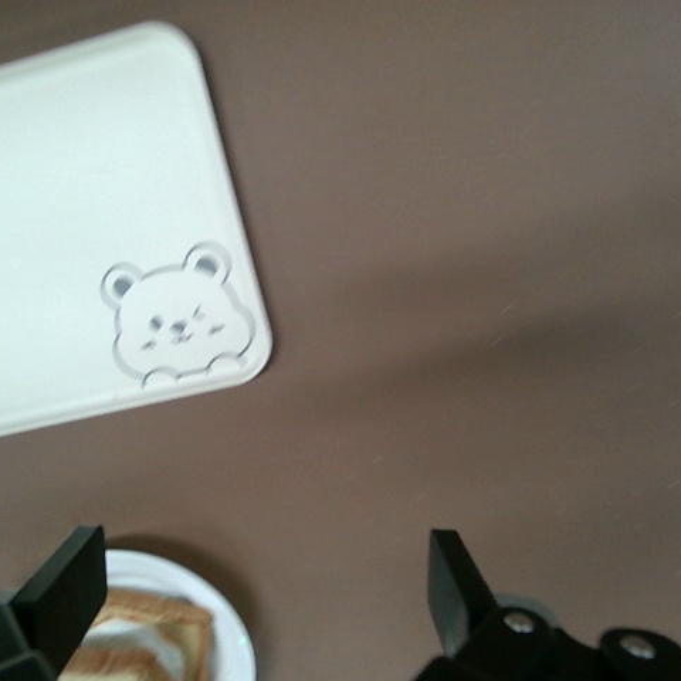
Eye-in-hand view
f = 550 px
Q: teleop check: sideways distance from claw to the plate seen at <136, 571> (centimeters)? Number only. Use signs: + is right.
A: -13.2
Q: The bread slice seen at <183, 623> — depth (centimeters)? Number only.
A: 46.0
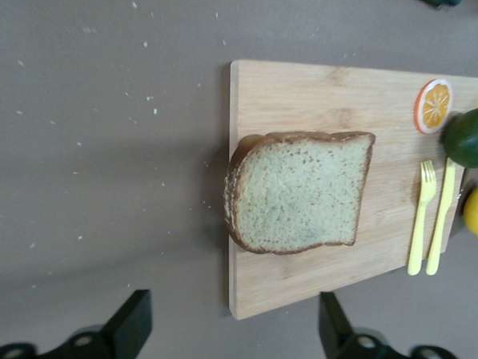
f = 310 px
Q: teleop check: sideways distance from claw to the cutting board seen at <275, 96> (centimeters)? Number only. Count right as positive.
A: +2.5
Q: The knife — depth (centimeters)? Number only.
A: 39.4
